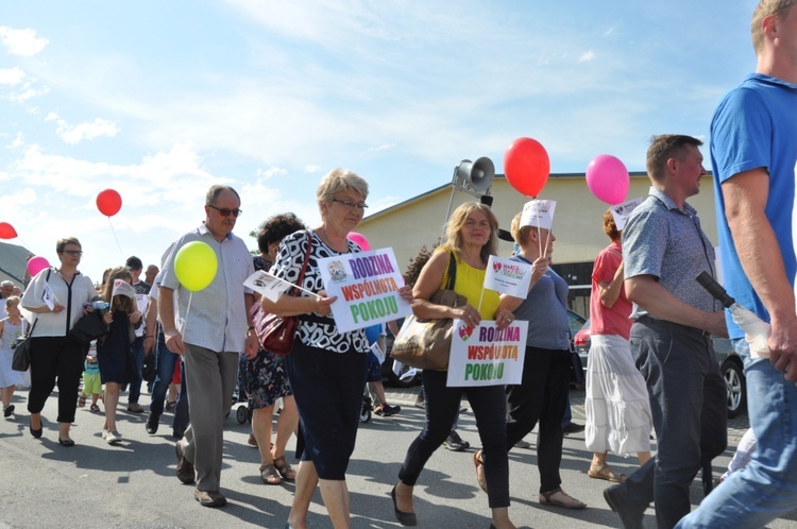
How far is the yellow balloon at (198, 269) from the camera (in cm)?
486.7
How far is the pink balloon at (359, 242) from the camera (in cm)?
740.2
